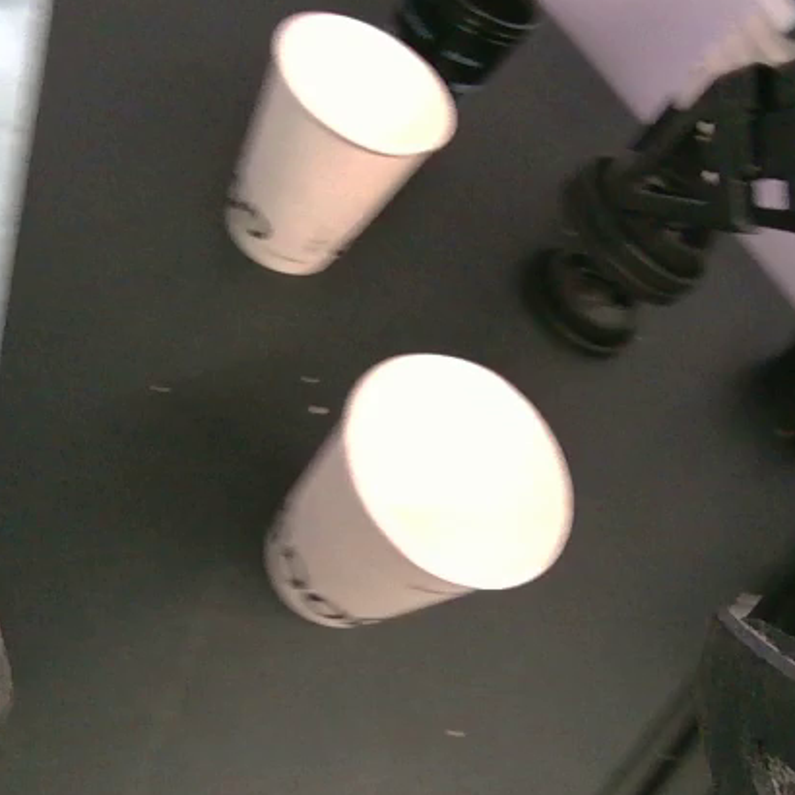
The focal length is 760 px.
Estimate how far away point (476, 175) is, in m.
0.55
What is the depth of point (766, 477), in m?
0.53
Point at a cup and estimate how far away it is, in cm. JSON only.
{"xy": [353, 111], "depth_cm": 38.6}
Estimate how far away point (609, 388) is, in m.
0.50
